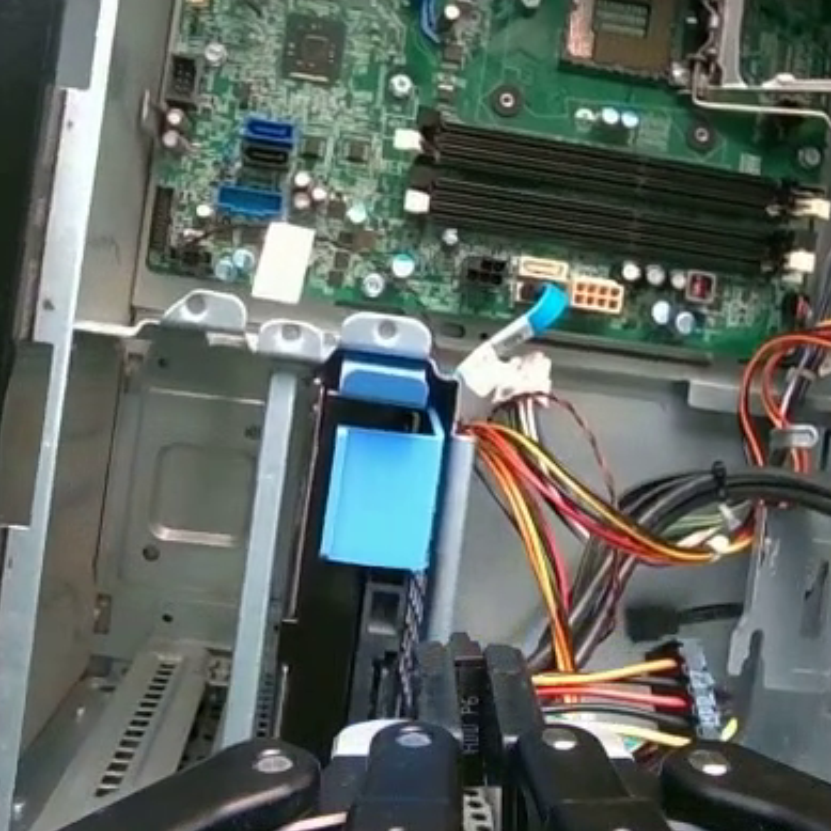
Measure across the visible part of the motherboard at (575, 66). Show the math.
Actual span ≈ 22.2 cm
Edges: (178, 15), (795, 95)
Span in pixels = √((795 - 178)² + (95 - 15)²) = 622 px
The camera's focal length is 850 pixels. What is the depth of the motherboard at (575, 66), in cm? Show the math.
Distance from the camera = focal length × actual span / span in pixels = 850 × 22.2 / 622 = 30.3 cm
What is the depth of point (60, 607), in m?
0.25
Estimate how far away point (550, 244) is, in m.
0.31
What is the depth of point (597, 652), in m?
0.33
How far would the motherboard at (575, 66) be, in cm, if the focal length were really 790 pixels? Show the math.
Distance from the camera = focal length × actual span / span in pixels = 790 × 22.2 / 622 = 28.2 cm
